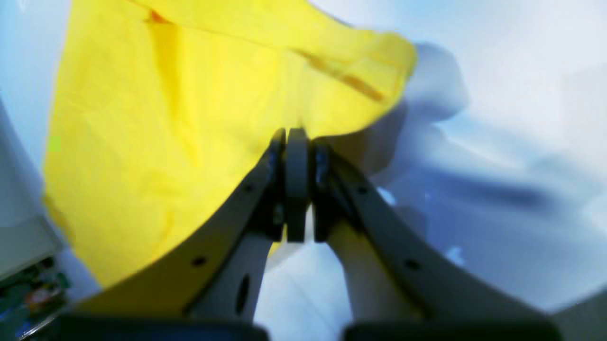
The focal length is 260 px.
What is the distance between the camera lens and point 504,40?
0.353ft

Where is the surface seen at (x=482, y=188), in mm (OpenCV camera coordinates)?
(90, 9, 130)

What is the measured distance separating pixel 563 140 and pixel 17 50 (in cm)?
55.7

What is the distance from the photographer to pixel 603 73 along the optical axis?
0.317ft

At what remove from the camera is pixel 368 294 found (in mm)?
67

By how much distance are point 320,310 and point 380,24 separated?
8.32 inches

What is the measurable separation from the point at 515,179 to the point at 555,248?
3.9 centimetres

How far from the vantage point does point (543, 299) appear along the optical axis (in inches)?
5.21

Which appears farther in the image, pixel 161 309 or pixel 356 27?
pixel 356 27

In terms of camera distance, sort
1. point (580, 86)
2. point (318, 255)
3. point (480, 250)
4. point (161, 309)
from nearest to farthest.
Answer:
point (161, 309), point (580, 86), point (480, 250), point (318, 255)

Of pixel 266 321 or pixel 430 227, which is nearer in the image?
pixel 430 227

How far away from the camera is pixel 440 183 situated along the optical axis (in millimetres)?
139

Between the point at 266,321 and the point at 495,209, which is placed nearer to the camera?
the point at 495,209

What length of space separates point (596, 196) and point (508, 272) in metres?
0.054

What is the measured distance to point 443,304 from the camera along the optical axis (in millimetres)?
47

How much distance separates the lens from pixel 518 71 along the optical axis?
10.9cm

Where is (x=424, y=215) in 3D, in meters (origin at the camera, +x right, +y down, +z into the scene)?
(0.069, 0.025, 0.148)

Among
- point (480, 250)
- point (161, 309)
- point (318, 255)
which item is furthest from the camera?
point (318, 255)

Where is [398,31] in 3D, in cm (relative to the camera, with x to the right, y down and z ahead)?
(4.5, -6.7, 12.4)

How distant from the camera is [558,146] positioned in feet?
0.363

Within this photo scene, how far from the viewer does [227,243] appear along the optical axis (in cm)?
6.2

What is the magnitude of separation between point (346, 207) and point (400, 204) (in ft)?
0.285

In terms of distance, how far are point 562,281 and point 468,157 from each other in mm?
77
